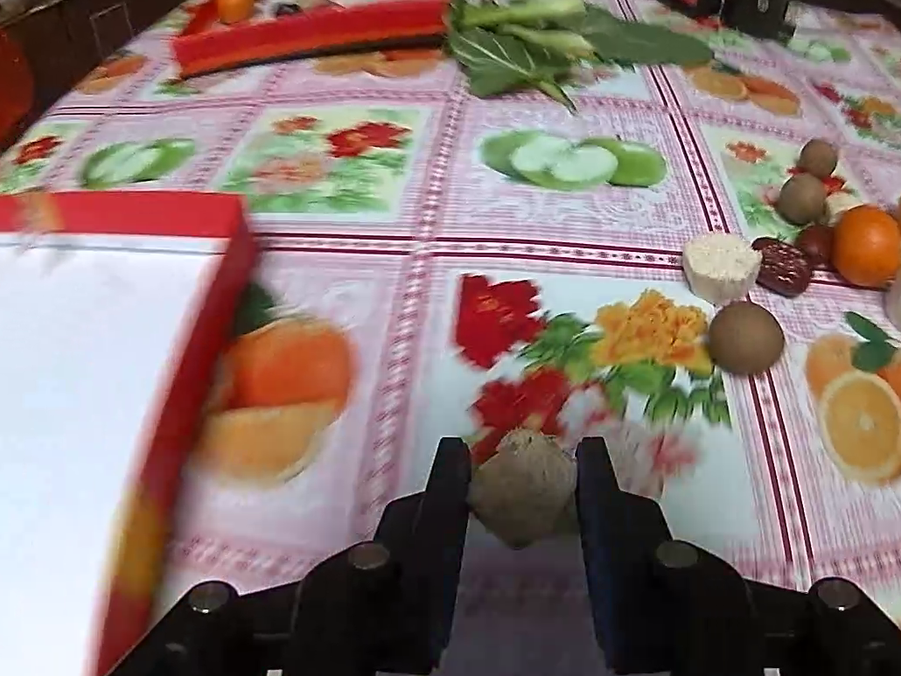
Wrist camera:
Operator: distance the beige rough chunk at pixel column 525, row 485 and the red tray at pixel column 354, row 19
Answer in centimetres. Number only.
Robot: 30.9
Operator: Does a 1 cm opening suffice to grasp the beige rough chunk at pixel column 525, row 485 across its width? Reply YES or NO.
Robot: NO
Operator: How far does the red tray at pixel column 354, row 19 lie from the point of view of this shot, in centimetres? Number only.
Robot: 29.5
